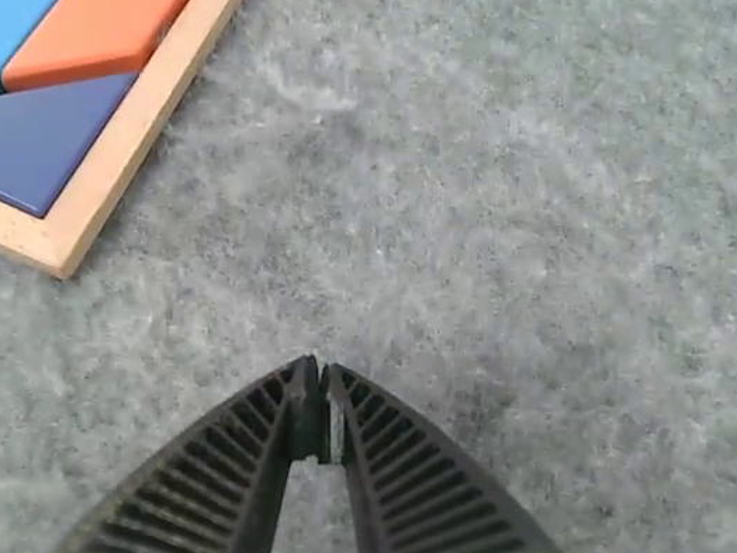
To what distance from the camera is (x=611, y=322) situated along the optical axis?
0.640 feet

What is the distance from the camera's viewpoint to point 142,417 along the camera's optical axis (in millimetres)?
152

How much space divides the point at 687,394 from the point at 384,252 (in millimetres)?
102

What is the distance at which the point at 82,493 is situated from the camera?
143 millimetres

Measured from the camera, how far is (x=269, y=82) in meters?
0.190

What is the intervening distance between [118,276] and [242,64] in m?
0.074

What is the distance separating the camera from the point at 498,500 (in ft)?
0.294

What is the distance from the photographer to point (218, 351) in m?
0.161

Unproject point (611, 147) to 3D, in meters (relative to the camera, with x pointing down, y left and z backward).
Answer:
(-0.044, -0.083, -0.219)

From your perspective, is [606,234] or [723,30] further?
[723,30]

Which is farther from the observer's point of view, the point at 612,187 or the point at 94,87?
the point at 612,187

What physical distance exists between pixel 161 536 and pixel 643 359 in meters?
0.157

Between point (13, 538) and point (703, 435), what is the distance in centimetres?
18.5

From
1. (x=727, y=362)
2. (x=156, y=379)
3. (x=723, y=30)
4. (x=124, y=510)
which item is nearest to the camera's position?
(x=124, y=510)

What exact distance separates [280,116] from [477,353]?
90 millimetres

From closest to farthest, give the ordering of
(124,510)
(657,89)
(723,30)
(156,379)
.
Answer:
(124,510) < (156,379) < (657,89) < (723,30)

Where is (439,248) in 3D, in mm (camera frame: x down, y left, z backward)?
(-8, -21, -188)

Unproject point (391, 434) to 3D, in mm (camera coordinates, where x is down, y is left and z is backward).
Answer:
(27, -4, -108)

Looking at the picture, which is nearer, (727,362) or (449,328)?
(449,328)

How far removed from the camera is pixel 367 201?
0.187 metres

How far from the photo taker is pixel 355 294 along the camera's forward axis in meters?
0.176

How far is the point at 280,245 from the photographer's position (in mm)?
175

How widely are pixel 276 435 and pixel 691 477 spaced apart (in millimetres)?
137
